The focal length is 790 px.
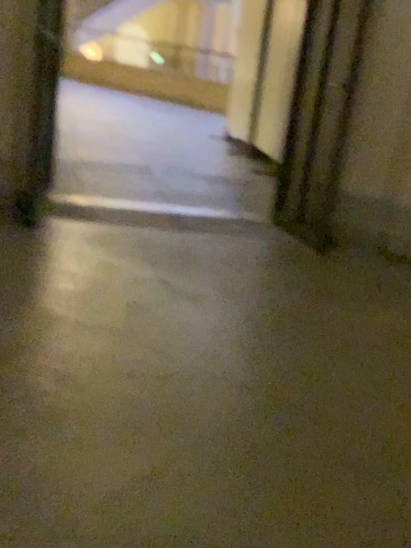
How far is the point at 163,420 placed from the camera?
254 cm

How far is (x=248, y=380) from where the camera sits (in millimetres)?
2931

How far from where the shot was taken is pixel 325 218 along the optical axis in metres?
4.94

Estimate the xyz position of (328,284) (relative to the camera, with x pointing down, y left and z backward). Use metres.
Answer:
(0.06, -0.66, -4.23)

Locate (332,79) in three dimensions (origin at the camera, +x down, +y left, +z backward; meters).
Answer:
(-1.21, -0.78, -4.83)

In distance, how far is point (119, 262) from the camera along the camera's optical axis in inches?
162

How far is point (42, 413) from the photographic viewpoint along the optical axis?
248cm

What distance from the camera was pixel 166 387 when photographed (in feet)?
9.10

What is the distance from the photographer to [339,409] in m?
2.78

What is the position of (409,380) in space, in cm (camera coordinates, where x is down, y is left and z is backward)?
(42, -81, -311)

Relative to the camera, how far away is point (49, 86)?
4497 millimetres

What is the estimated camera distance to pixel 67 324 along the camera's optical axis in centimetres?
318
